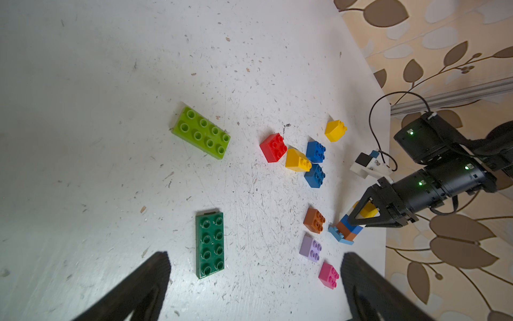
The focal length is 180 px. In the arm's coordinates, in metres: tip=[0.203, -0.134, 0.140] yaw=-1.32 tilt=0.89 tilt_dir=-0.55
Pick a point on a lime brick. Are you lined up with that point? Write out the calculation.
Lime brick: at (195, 129)
Going straight down, the gripper lands at: (175, 221)
Error right in the picture ≈ 0.013 m
Error up in the picture ≈ 0.094 m
Picture right, in the arm's axes = (cos(yaw), sin(yaw)) = (cos(-1.32), sin(-1.32)) = (0.248, -0.969)
Picture up, in the arm's axes = (-sin(yaw), cos(yaw)) = (0.969, 0.248)
Move = error right · picture right + error up · picture up = 0.013 · (0.248, -0.969) + 0.094 · (0.969, 0.248) = (0.094, 0.011) m
Target = tip + move = (0.203, -0.134) + (0.094, 0.011) = (0.297, -0.123) m
Length of the move = √(0.094² + 0.011²) = 0.095 m
Lined up (within 0.02 m)? 0.095 ≥ 0.02, so no
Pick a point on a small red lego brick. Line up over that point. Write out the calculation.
Small red lego brick: at (273, 147)
Going straight down, the gripper lands at: (175, 221)
Error right in the picture ≈ 0.126 m
Error up in the picture ≈ 0.085 m
Picture right, in the arm's axes = (cos(yaw), sin(yaw)) = (cos(-1.32), sin(-1.32)) = (0.248, -0.969)
Picture up, in the arm's axes = (-sin(yaw), cos(yaw)) = (0.969, 0.248)
Move = error right · picture right + error up · picture up = 0.126 · (0.248, -0.969) + 0.085 · (0.969, 0.248) = (0.114, -0.101) m
Target = tip + move = (0.203, -0.134) + (0.114, -0.101) = (0.317, -0.235) m
Length of the move = √(0.114² + (-0.101)²) = 0.152 m
Already lined up (within 0.02 m)? 0.152 ≥ 0.02, so no
